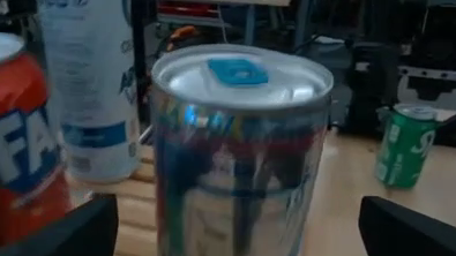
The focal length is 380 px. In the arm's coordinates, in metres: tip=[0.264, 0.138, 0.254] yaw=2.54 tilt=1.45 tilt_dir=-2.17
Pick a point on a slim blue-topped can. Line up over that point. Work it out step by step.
Slim blue-topped can: at (238, 188)
Going straight down, the gripper lands at: (249, 217)
Error right in the image ≈ -0.004 m
Error up in the image ≈ -0.005 m (measured parallel to the ground, though from here the point appears above the landing spot)
Image right, in the arm's axes = (cos(yaw), sin(yaw)) = (cos(2.54), sin(2.54)) = (-0.824, 0.566)
Image up, in the arm's axes = (-sin(yaw), cos(yaw)) = (-0.566, -0.824)
Move = error right × image right + error up × image up = -0.004 × (-0.824, 0.566) + (-0.005) × (-0.566, -0.824) = (0.006, 0.002) m
New position = tip + move = (0.264, 0.138) + (0.006, 0.002) = (0.270, 0.140) m
Length of the move = √(0.006² + 0.002²) = 0.006 m
Lined up before the move (within 0.02 m)? 0.006 < 0.02, so yes
